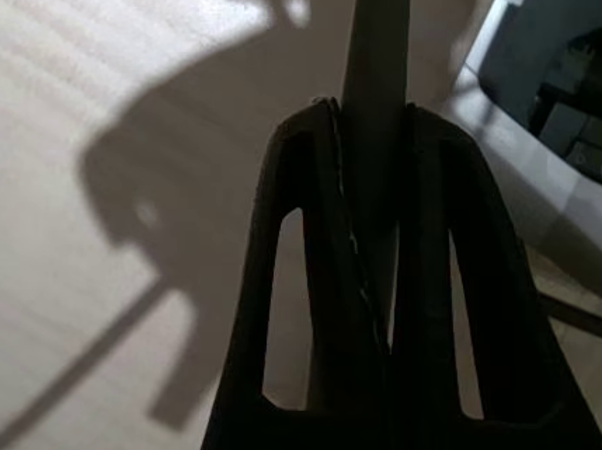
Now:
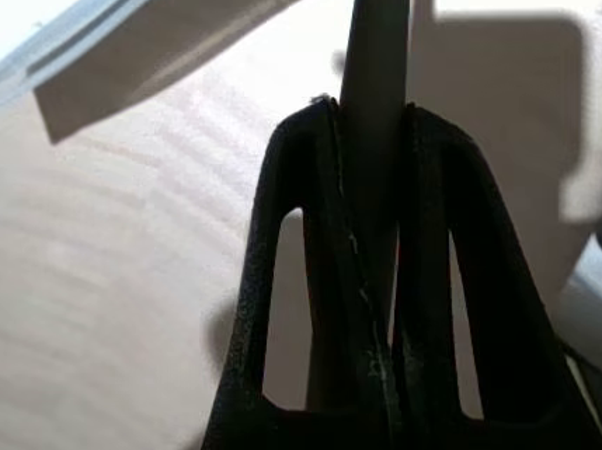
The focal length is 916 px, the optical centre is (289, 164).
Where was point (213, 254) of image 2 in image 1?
[60, 117]
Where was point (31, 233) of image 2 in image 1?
out of view
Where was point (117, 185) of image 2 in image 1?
out of view
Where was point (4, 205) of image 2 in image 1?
out of view
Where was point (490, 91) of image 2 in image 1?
out of view
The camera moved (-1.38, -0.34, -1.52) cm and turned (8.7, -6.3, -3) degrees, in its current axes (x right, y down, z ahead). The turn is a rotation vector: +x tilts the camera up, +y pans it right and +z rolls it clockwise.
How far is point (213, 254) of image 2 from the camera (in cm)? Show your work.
Match in image 1: (60, 117)
Lens distortion: small
Corrected for the turn = (60, 117) rotated by (-8.7, 6.3, 3) degrees = (163, 247)
Shift in x = 163 - 213 = -50 px
Pixels from centre = 163 - 289 = -126 px
Depth = (focal length × move right - pixels from centre × move ahead) / shift = (916 × (-1.38) - (-126) × (-1.52)) / (-50) = (-1264.08 - 191.52) / (-50) = -1455.6 / (-50) = 29.1 cm
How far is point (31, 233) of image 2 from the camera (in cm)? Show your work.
Match in image 1: out of view, so can't triangulate
Estimated depth ≈ 29.1 cm
